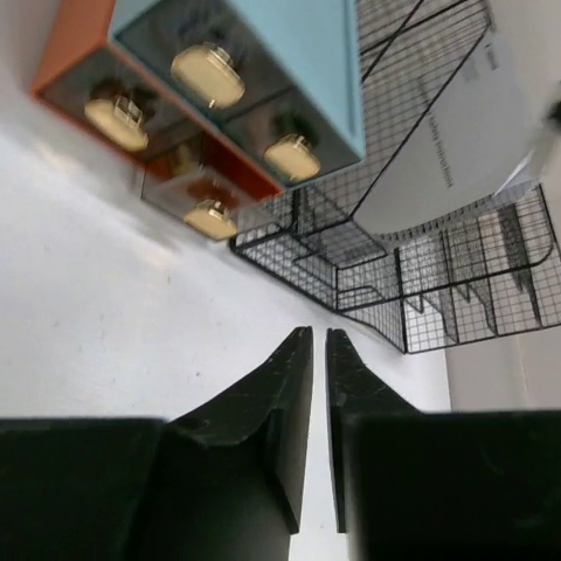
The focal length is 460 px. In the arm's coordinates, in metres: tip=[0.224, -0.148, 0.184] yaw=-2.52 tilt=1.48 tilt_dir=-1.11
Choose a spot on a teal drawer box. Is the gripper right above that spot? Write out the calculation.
Teal drawer box: pixel (267, 69)
Spot straight below the gripper: (19, 407)
Error right in the picture: about 0.011 m
Error up in the picture: about 0.178 m
Picture right, in the arm's axes = (cos(yaw), sin(yaw)) = (cos(-2.52), sin(-2.52)) = (-0.813, -0.582)
Picture up, in the arm's axes = (-sin(yaw), cos(yaw)) = (0.582, -0.813)
Move = error right * picture right + error up * picture up = 0.011 * (-0.813, -0.582) + 0.178 * (0.582, -0.813) = (0.095, -0.151) m
New position = tip + move = (0.224, -0.148) + (0.095, -0.151) = (0.319, -0.299) m
Length of the move = sqrt(0.095^2 + (-0.151)^2) = 0.178 m
Lined up (within 0.02 m)? 0.178 >= 0.02, so no
